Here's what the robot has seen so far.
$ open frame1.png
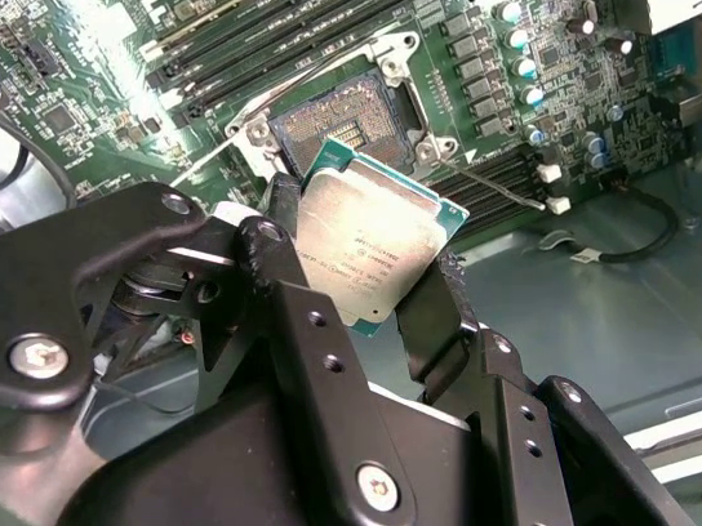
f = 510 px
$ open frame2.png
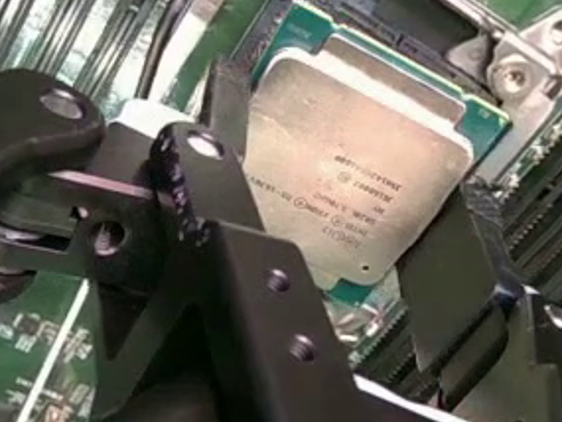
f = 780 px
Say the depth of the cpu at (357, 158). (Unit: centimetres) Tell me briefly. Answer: 14.2cm from the camera.
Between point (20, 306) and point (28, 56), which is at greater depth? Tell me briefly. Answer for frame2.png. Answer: Point (20, 306) is the farther one.
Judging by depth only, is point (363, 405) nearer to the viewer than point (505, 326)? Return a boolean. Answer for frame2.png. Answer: True
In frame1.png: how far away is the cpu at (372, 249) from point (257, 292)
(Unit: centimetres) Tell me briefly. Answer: They're about 5.5cm apart.
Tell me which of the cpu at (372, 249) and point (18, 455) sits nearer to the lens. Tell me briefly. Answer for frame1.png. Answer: Point (18, 455) is in front.
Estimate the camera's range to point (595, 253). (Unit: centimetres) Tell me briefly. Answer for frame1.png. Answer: Point (595, 253) sits about 25.4cm away.
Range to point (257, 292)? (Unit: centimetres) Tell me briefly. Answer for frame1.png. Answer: 9.7cm.
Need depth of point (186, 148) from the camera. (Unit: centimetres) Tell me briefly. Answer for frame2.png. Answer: It's about 11.0cm away.
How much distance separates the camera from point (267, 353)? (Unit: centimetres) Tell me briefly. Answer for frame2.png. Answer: The depth is 7.5cm.
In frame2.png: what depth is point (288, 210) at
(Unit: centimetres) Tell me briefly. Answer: 14.9cm or so.
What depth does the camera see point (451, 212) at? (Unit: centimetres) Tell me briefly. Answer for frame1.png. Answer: I'd estimate 14.7cm.
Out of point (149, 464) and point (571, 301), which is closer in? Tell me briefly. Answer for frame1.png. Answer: Point (149, 464) is closer.
